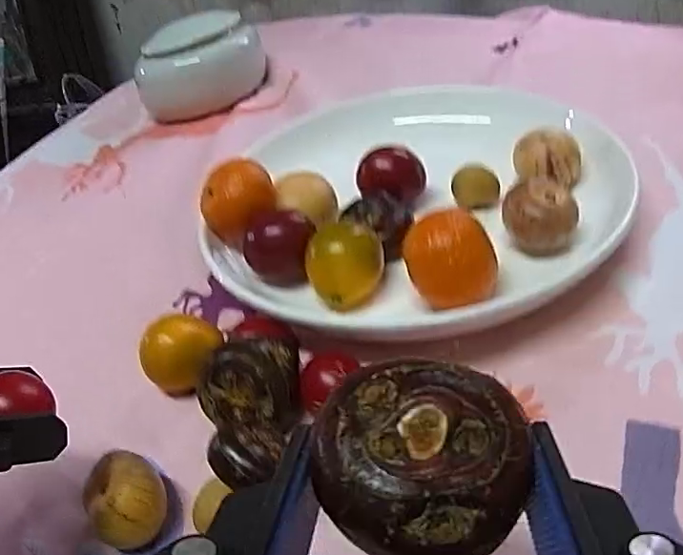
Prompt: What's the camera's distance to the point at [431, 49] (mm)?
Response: roughly 567 millimeters

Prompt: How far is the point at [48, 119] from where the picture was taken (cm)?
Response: roughly 143.4 centimeters

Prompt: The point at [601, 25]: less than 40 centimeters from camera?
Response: no

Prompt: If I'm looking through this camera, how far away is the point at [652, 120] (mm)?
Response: roughly 389 millimeters

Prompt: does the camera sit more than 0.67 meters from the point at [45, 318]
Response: no

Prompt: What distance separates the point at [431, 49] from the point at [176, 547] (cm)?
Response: roughly 57.3 centimeters

